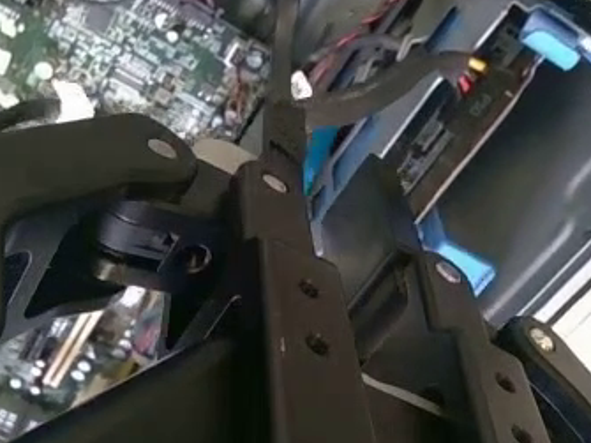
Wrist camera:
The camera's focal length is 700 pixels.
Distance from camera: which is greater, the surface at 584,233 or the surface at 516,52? That's the surface at 584,233.
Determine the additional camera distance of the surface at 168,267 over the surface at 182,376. 2.8 centimetres farther.
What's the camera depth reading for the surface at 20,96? Looks like 34.3 centimetres.
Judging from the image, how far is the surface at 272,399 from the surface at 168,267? I get 4.0 centimetres.
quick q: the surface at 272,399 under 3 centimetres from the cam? No.
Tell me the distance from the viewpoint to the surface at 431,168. Estimated at 21.6 centimetres.
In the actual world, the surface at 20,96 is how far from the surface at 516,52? Around 24.8 centimetres.
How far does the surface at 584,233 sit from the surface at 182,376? About 18.2 centimetres, straight-line.
